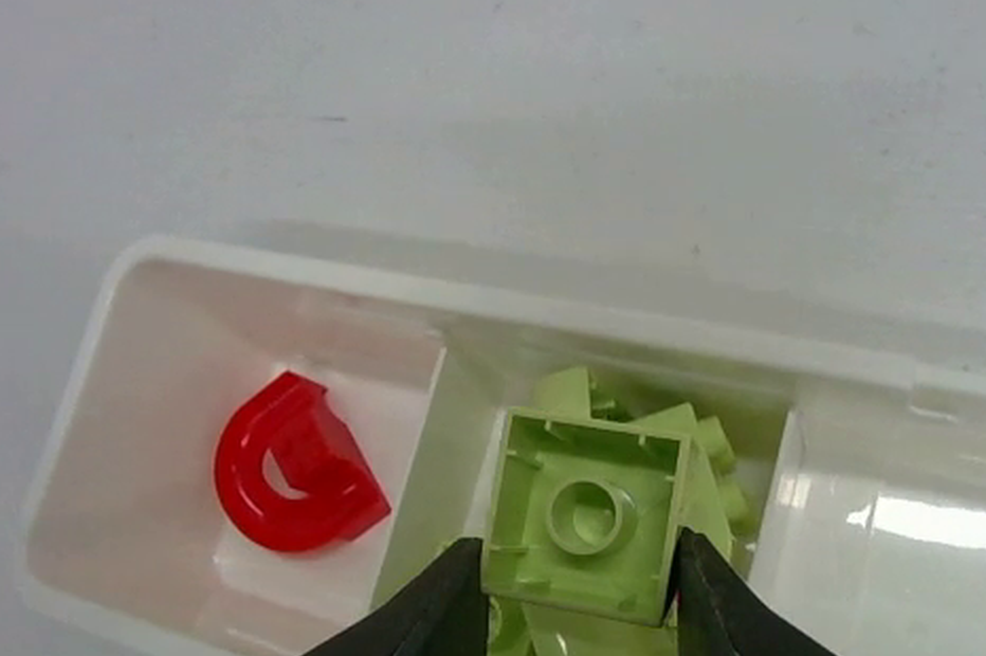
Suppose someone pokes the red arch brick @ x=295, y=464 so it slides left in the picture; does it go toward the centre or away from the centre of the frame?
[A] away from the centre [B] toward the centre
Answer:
[A]
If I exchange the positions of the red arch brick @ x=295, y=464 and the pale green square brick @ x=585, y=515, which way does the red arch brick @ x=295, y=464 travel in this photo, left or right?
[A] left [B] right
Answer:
[B]
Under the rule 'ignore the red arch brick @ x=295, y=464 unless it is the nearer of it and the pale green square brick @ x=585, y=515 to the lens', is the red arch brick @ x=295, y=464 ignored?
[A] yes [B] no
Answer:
[A]
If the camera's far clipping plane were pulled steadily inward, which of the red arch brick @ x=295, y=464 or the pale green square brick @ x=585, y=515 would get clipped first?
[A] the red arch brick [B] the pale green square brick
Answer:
[A]
